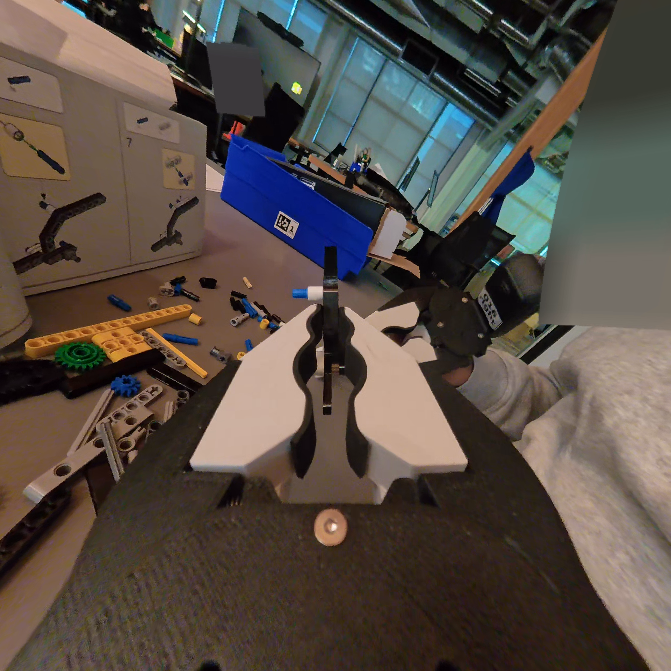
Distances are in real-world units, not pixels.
- dist the point at 414,239 to the point at 16,94? A rough figure will do. Reply in plain English.
- Roughly 204 inches.
- Could you estimate how far the point at 16,94 is from the camera? A rough figure will do. Reply in plain English.
- I'd estimate 6 inches.
- The point at 474,329 or the point at 414,239, farther from camera? Reply in plain English.
- That's the point at 414,239.
- Judging from the image, how far is the point at 474,329 from the point at 337,367? A rough figure will do. Reply in plain English.
- They're about 7 inches apart.
- How far from the camera would you say the point at 447,393 is? A rough figure will do. Reply in plain English.
- Roughly 3 inches.
